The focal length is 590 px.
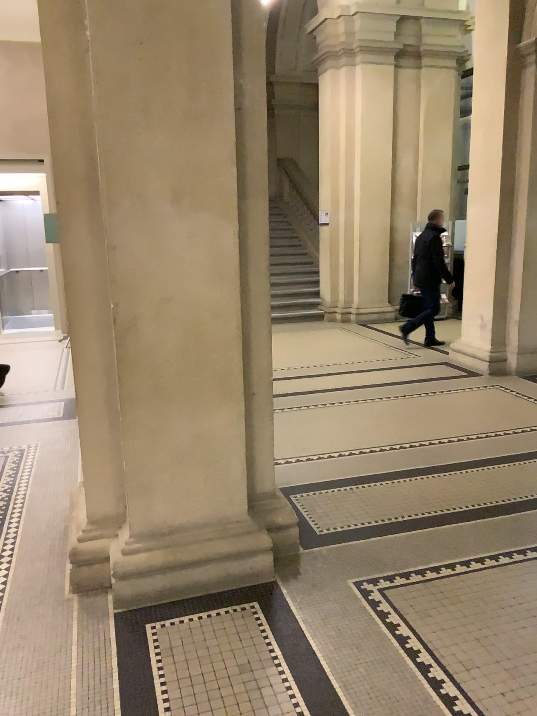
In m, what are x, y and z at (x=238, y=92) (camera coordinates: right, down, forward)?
(-0.13, -1.11, 2.56)

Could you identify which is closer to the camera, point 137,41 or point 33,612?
point 137,41

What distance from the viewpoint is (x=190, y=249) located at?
245 centimetres

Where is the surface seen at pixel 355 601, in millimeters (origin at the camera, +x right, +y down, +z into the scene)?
(375, 1072, 2539)

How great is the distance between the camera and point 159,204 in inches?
93.4

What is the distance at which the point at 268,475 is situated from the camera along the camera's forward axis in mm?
2922

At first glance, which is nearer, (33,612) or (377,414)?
(33,612)

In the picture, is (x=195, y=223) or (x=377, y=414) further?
(x=377, y=414)

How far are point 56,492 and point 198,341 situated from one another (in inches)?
67.4

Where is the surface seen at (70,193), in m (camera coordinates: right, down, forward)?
(-0.81, -0.64, 2.43)

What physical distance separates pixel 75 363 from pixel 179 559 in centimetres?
97

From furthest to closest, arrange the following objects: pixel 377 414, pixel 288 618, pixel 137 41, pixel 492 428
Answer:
pixel 377 414 > pixel 492 428 > pixel 288 618 > pixel 137 41

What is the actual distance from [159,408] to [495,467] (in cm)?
246

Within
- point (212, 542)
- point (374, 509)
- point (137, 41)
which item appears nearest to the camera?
point (137, 41)

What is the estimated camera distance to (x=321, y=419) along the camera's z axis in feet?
16.0

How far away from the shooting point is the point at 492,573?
2736 mm

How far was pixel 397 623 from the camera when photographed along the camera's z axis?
7.83 ft

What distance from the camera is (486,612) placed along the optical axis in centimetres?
244

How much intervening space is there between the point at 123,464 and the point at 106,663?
2.56 ft

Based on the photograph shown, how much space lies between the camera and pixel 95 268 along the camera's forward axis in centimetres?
240

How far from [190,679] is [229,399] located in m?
1.09

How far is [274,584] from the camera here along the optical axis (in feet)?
8.81

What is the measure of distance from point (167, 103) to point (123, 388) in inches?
45.7
